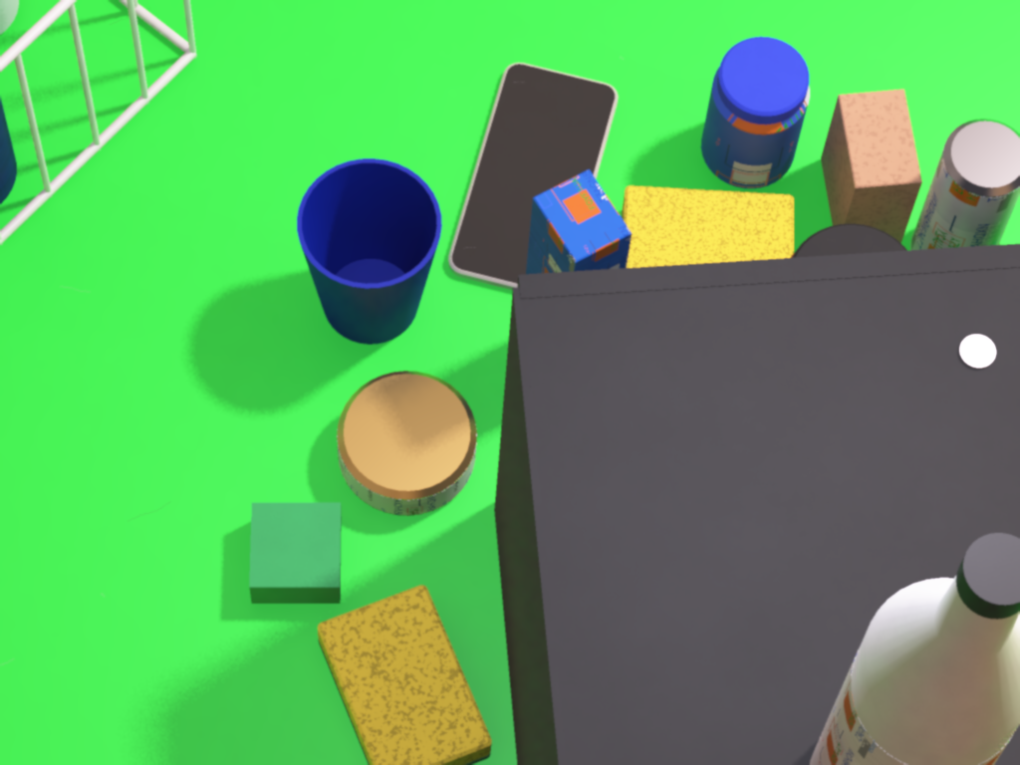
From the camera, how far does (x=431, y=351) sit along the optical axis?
6.162 ft

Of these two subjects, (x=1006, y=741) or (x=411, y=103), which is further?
(x=411, y=103)

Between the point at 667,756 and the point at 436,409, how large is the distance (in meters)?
0.43

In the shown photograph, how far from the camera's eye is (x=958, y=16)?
199.0cm

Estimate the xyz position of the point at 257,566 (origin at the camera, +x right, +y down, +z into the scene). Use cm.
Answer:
(-15.0, 10.9, 178.6)

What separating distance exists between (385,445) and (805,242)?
0.28 metres

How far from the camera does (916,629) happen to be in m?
1.24

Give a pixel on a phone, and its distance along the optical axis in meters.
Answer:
(526, 162), 1.925 meters

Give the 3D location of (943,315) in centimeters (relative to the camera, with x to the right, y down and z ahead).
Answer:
(22.4, -3.5, 155.0)

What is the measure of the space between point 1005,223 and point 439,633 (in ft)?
1.41

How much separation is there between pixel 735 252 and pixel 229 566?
371 mm

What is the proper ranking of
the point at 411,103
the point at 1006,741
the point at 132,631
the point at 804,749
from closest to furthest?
the point at 1006,741 < the point at 804,749 < the point at 132,631 < the point at 411,103

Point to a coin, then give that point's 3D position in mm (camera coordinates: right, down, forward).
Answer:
(977, 352), at (240, -16, 1540)

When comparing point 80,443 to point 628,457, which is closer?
point 628,457

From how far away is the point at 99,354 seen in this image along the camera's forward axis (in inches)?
73.59

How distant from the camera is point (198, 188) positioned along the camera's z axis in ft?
6.29

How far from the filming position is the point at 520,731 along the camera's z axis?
1.72 m

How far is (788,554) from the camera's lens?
1.49 m

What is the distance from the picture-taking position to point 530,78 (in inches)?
76.77
